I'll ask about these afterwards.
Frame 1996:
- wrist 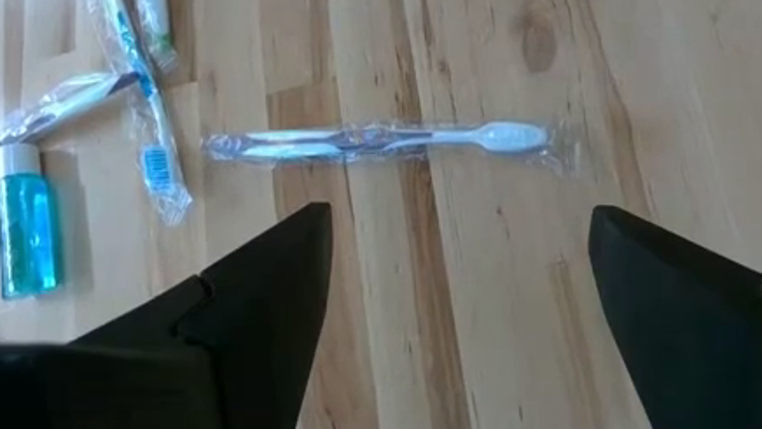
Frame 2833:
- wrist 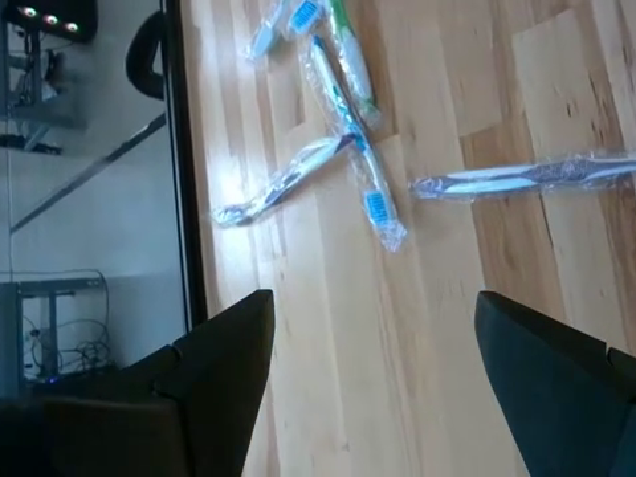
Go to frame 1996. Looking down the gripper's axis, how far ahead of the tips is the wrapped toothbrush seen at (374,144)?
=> about 0.182 m
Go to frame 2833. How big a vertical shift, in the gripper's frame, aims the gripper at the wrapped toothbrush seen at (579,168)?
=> 0.014 m up
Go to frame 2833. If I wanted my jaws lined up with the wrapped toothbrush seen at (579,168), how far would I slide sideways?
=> 0.118 m right
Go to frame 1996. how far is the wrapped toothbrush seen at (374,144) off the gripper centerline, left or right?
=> 0.031 m left
